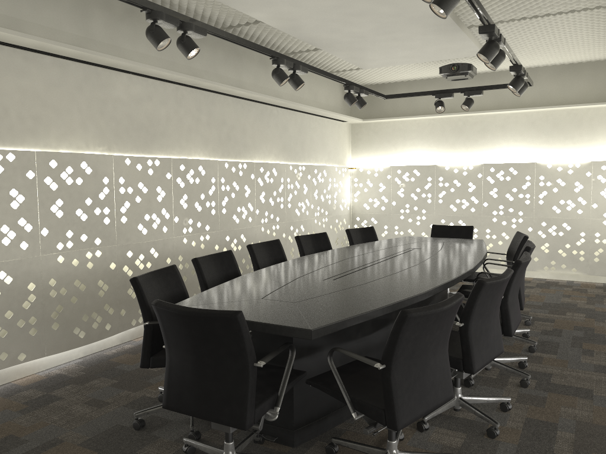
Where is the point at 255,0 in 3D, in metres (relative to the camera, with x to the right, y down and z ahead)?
(-0.25, -1.19, 2.75)

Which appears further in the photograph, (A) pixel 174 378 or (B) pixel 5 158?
(B) pixel 5 158

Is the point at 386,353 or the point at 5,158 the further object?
the point at 5,158

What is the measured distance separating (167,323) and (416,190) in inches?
218

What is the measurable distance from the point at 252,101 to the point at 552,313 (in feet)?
11.4

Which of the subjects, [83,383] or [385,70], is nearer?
[83,383]

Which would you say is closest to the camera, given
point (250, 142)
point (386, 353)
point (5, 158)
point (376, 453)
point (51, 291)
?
point (386, 353)

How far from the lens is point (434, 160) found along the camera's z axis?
6.94m

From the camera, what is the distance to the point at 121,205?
384cm

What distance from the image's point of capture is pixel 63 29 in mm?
3443

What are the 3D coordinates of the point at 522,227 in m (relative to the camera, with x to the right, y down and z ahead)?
(2.65, 0.00, 6.35)

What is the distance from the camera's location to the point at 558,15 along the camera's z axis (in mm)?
4133

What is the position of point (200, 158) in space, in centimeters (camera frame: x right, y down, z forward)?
(-91, -61, 468)

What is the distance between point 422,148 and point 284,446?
17.4ft

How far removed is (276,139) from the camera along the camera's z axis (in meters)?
5.77

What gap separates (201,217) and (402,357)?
3.07m

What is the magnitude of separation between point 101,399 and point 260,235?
275 cm

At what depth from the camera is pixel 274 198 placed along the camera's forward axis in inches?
223

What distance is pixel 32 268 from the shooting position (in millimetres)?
3241

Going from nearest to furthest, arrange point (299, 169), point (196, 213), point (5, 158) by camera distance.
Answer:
1. point (5, 158)
2. point (196, 213)
3. point (299, 169)

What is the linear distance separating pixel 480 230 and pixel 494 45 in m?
3.93

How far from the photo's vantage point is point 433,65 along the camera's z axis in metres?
5.85

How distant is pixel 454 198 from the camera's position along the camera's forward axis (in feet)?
22.0
